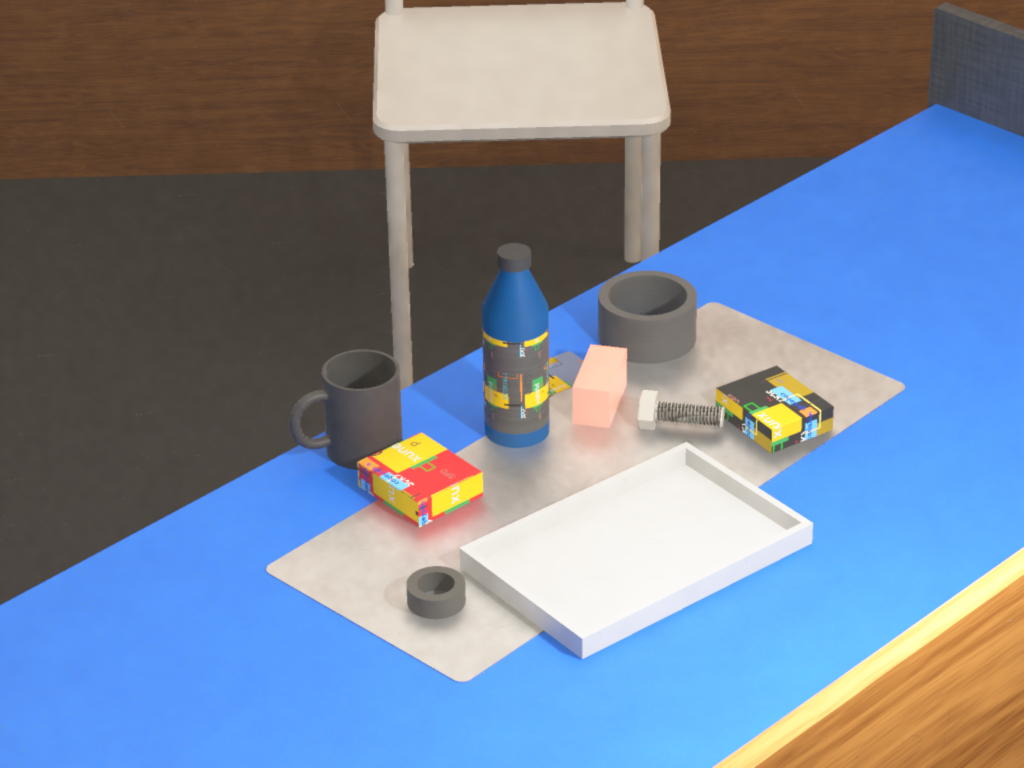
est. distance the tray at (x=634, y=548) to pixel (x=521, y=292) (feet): 0.8
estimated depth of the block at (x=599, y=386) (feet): 8.6
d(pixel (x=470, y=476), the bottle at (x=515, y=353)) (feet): 0.4
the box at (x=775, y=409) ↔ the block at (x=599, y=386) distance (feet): 0.5
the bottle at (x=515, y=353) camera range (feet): 8.4
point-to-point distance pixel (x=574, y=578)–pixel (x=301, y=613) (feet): 0.8
